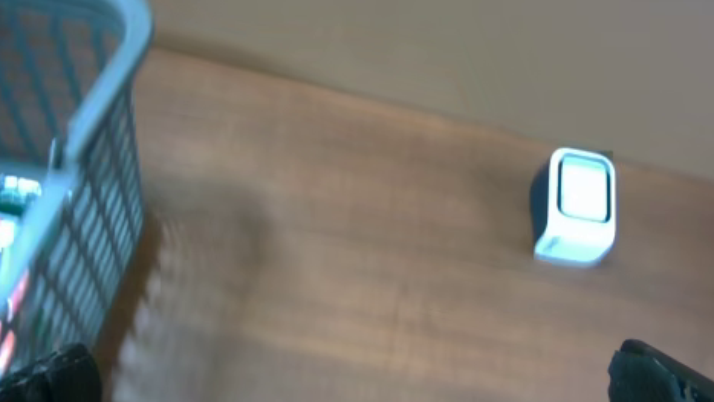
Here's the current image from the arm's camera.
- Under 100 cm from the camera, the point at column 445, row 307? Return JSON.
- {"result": true}
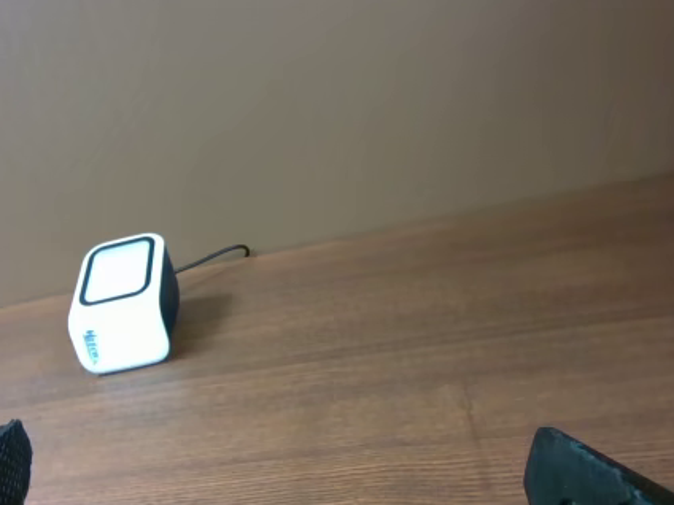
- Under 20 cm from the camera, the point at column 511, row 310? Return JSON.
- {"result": false}
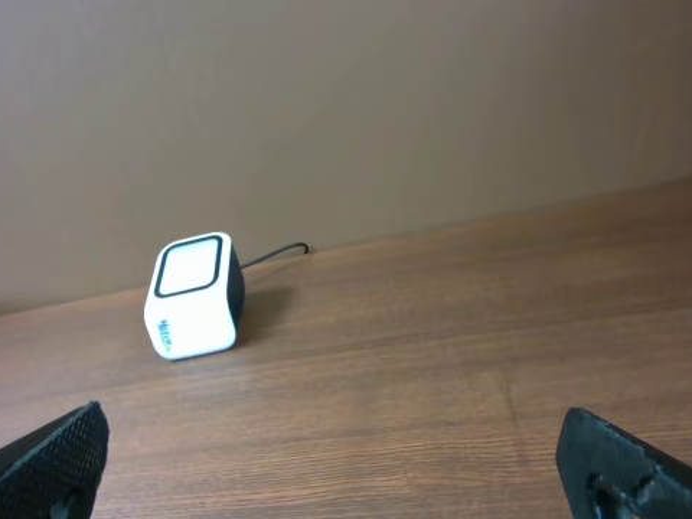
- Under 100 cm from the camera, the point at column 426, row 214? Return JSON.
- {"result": true}
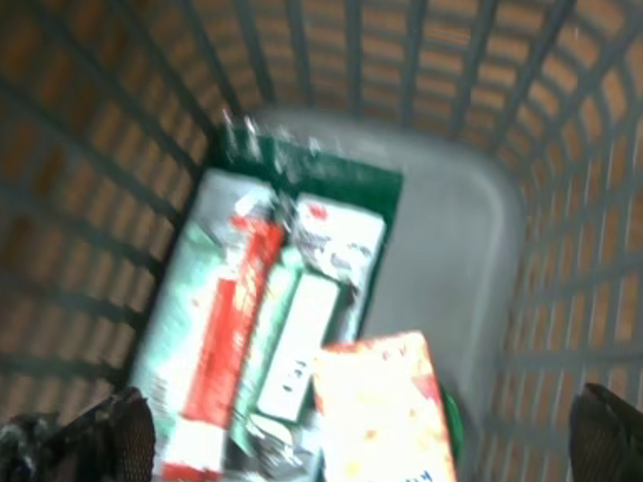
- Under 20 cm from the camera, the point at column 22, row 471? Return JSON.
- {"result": true}
